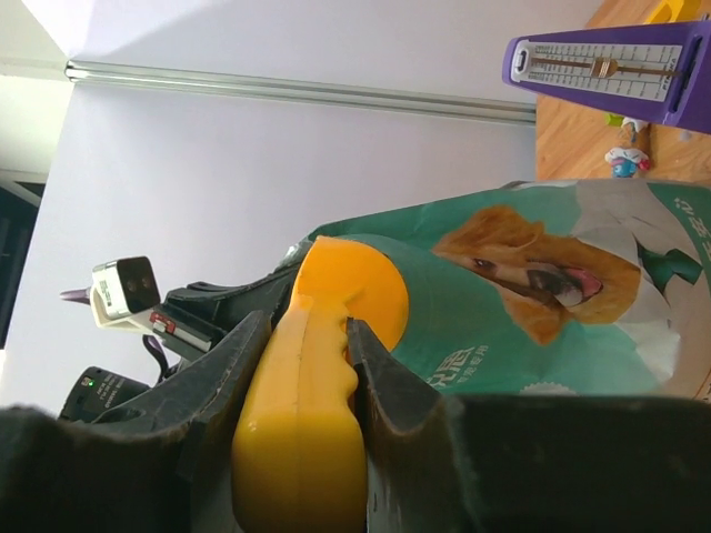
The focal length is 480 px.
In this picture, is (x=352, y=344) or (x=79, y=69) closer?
(x=352, y=344)

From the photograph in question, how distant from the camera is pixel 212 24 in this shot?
803 millimetres

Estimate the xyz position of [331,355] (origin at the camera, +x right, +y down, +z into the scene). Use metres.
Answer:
(-0.005, 0.019, 0.103)

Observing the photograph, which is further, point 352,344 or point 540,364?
point 540,364

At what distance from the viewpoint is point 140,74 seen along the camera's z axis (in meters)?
0.94

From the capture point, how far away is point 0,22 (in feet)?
4.13

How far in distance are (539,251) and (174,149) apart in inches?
32.27

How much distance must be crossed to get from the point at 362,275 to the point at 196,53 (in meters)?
0.86

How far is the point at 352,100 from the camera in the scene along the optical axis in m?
0.96

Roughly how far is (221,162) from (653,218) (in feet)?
2.55

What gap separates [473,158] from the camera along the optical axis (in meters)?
0.95

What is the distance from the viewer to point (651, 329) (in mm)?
300

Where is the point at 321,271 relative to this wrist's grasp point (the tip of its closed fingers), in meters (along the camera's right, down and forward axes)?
(0.002, -0.015, 0.023)

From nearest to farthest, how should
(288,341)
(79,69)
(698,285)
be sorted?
1. (288,341)
2. (698,285)
3. (79,69)

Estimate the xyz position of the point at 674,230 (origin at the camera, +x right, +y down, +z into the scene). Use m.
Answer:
(0.213, -0.024, 0.329)

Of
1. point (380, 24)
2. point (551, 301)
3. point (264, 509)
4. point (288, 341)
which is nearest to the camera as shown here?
point (264, 509)

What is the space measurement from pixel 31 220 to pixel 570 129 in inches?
105.08

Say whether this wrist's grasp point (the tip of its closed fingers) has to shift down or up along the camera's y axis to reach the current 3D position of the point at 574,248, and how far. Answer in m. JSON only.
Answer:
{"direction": "up", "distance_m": 0.029}

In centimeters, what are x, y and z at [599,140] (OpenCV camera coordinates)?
(32.8, -17.0, 65.8)

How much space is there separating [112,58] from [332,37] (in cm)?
45.5

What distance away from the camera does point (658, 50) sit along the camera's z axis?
39.4 centimetres

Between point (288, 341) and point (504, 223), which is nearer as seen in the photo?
point (288, 341)

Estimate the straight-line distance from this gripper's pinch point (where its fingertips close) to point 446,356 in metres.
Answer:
0.13

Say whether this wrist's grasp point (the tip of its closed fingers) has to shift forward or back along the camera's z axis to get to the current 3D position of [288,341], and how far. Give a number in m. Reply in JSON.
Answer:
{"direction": "back", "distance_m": 0.039}

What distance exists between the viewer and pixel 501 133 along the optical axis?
96.4cm

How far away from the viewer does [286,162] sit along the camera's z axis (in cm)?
93.2

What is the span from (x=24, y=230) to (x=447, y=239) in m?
2.78
